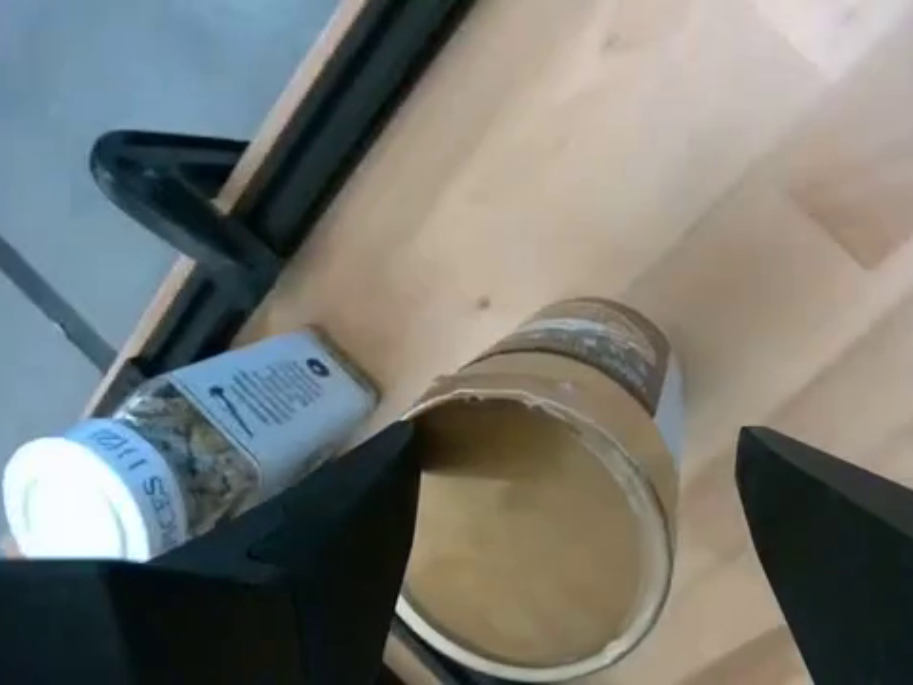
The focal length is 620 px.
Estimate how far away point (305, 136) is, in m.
0.205
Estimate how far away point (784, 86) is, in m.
0.177
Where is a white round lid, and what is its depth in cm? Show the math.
Position in the image: (96, 507)
Edge pixels: (9, 526), (172, 471)
Apparent span = √((172 − 9)² + (526 − 471)²) = 172 px
Physical span ≈ 4.3 cm
Depth = focal length × physical span / apparent span = 620 × 4.3 / 172 = 15.5 cm
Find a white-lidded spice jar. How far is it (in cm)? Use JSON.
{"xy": [126, 486], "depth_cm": 14.1}
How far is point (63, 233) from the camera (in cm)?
136.5
